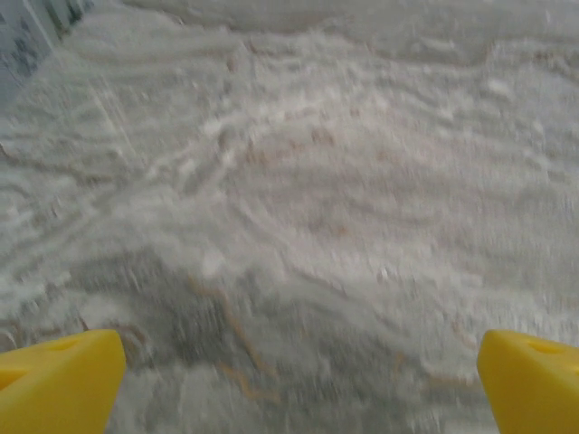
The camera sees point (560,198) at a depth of 19.2 cm.
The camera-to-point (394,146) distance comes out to 22.2 cm.
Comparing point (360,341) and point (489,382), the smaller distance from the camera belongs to point (489,382).
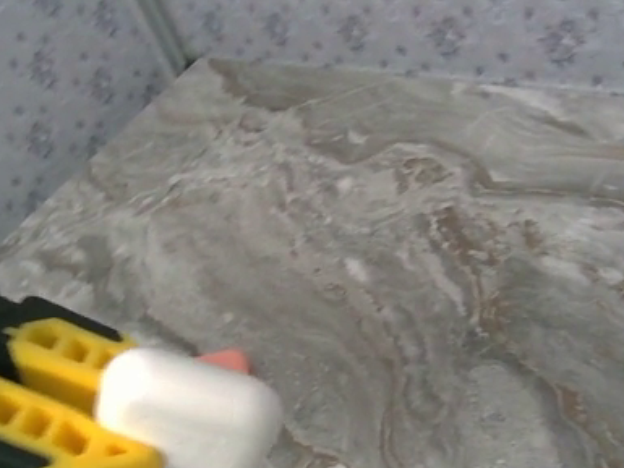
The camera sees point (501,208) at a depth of 52.0 cm.
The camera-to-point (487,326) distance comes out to 44.4 cm.
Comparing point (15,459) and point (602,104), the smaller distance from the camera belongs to point (15,459).
